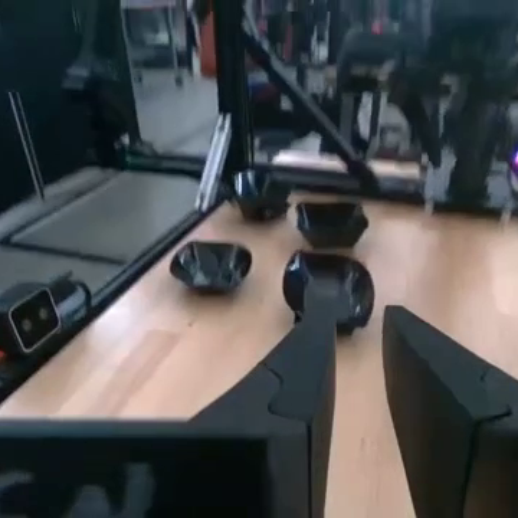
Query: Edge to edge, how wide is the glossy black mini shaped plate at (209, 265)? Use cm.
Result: 8.1 cm
